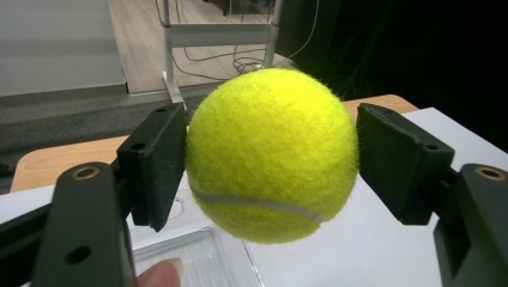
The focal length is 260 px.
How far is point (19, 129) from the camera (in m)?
1.35
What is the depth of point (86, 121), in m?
1.47
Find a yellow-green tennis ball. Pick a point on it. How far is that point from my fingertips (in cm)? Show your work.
Where the fingertips would meet: pixel (265, 132), depth ≈ 10.8 cm
Yellow-green tennis ball: pixel (272, 156), depth ≈ 6.9 cm
Forward = object depth - fingertip depth = 6.9 - 10.8 = -3.9 cm
Right of the fingertips ≈ 0.0 cm
Down from the fingertips ≈ 0.8 cm
Total distance = √(forward² + right² + down²) = √((-3.9)² + 0.0² + 0.8²) = 4.0 cm
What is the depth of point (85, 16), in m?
1.41
